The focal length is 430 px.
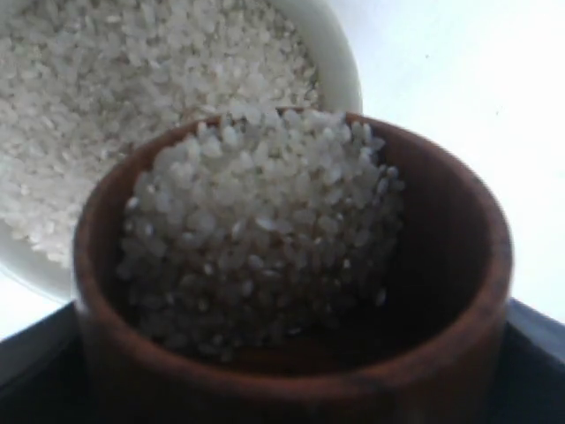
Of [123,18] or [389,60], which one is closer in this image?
[123,18]

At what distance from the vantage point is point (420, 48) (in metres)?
0.20

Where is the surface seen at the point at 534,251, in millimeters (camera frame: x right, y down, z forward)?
(158, 36, 276)

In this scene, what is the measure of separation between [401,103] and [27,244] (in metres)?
0.17

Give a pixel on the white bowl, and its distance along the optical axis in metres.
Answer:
[343,62], 0.142 metres

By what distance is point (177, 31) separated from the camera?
5.17 inches

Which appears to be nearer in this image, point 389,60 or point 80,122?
point 80,122

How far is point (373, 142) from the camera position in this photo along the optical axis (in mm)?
102

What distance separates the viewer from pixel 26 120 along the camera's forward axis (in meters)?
0.13

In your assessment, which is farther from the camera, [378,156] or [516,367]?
[378,156]

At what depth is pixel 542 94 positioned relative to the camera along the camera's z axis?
0.23m

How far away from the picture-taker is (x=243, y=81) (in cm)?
13.7

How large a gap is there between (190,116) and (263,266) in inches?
2.50

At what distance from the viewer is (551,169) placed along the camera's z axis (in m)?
0.25

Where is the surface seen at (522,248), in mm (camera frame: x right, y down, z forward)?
(149, 33, 272)

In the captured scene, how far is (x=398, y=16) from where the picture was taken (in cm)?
19.5

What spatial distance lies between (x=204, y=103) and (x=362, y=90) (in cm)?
9.4

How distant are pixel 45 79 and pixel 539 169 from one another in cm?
25.0
